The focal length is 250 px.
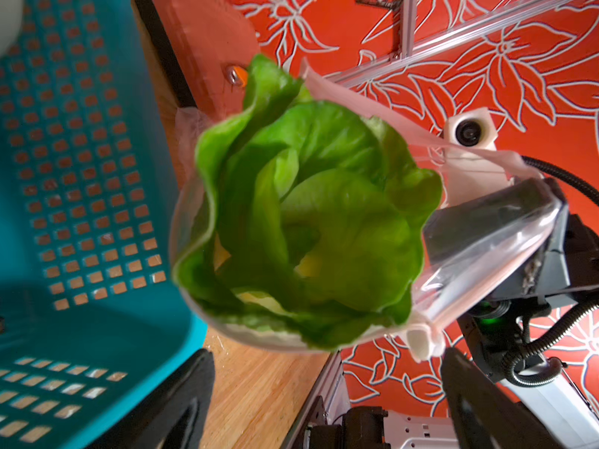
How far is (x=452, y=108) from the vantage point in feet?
2.14

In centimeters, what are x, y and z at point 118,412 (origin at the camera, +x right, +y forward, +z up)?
(-8.1, 12.6, -8.0)

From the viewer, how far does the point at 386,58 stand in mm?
697

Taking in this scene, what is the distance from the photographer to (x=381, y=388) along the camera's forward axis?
709 millimetres

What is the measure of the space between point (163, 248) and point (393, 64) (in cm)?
78.0

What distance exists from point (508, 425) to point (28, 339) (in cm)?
25.3

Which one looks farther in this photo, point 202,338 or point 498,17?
point 498,17

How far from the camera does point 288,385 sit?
458 millimetres

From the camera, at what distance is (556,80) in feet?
1.85

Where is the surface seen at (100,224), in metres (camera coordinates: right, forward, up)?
(-0.131, 0.183, 0.000)

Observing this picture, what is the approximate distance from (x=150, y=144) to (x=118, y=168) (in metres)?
0.03

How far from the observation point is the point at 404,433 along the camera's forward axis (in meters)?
0.41

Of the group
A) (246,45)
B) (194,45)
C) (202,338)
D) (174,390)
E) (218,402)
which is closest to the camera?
(174,390)

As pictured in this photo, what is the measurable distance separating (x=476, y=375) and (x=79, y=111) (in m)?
0.25

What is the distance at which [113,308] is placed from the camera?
181 mm

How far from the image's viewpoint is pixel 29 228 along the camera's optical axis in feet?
0.62

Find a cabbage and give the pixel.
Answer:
(312, 217)
